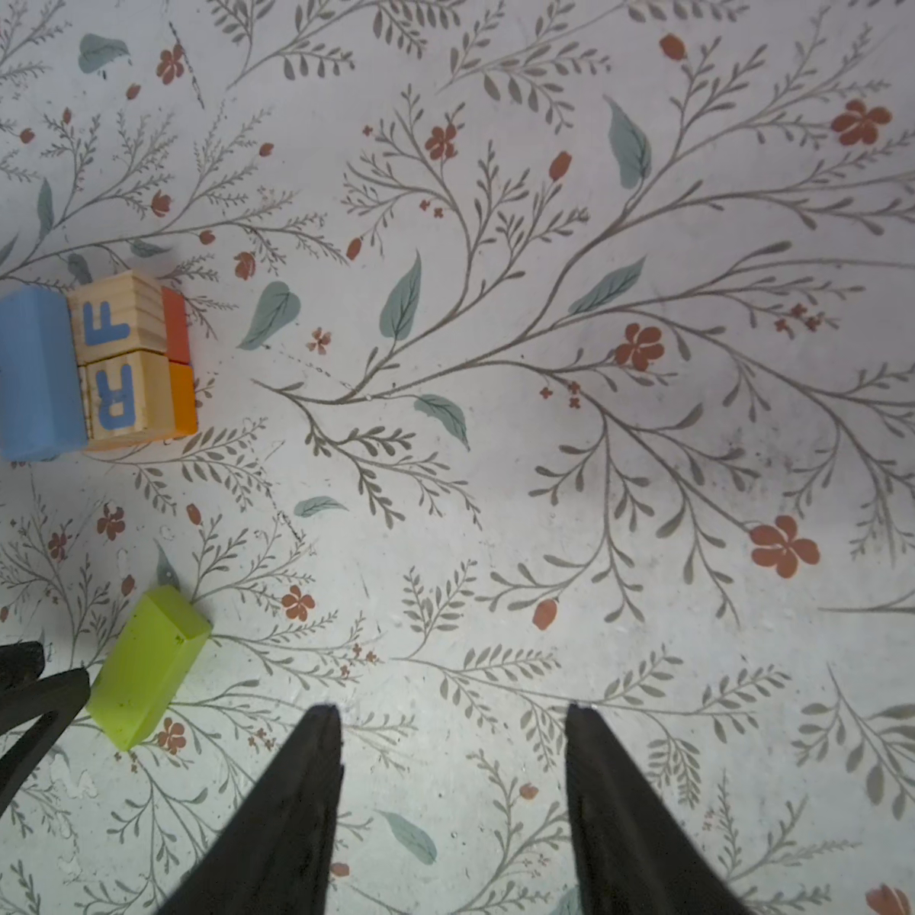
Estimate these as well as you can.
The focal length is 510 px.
Query: Would you say the lime green block near 165,634 or the smooth light blue block near 27,322 is closer to the gripper's fingertips?
[A] the lime green block
[B] the smooth light blue block
Result: A
Query: Which horizontal direction in the frame leads the smooth light blue block near 27,322 to the orange block near 175,306?
[A] left
[B] right
Result: B
Query: Up or down in the image: which way must the orange block near 175,306 move to reach the lime green block near 165,634?
[A] down
[B] up
Result: A
